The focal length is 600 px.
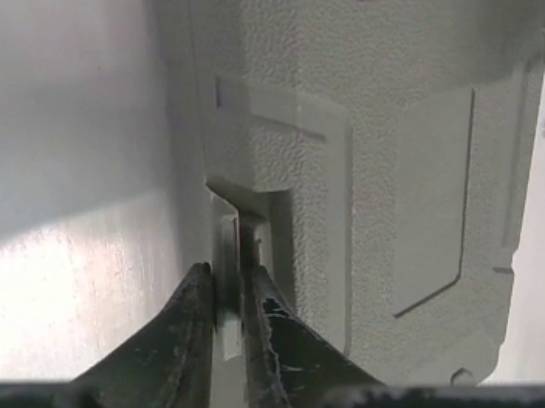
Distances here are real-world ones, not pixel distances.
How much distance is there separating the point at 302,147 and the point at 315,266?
3.2 cm

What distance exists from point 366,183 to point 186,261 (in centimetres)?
6.3

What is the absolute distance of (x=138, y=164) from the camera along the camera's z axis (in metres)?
0.163

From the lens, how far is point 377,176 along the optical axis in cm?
15.4

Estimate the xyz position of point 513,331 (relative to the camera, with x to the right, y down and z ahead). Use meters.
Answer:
(0.141, 0.075, 0.362)

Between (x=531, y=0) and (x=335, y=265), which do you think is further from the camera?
(x=531, y=0)

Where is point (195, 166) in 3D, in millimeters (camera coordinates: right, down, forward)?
(-20, -10, 152)

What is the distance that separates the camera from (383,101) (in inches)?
5.78

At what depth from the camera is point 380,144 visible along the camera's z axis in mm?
151

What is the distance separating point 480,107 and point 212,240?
8.7 centimetres

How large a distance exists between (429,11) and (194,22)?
58mm

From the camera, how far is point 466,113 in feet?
0.563

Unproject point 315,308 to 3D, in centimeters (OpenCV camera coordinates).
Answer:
(1.1, 2.7, 15.4)

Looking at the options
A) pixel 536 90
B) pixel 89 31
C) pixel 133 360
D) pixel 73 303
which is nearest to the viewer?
pixel 133 360

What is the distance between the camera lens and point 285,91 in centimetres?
12.8

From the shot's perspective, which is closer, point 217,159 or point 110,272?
point 217,159

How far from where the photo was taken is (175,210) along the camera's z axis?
0.577 ft

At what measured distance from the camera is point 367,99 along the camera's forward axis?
14.3 centimetres

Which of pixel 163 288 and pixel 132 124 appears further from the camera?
pixel 163 288

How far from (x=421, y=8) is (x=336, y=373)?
0.318 ft

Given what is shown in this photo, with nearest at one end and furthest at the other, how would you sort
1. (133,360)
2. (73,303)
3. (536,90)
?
1. (133,360)
2. (73,303)
3. (536,90)

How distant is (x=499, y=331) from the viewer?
0.754ft

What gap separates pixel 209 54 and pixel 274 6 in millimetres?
19
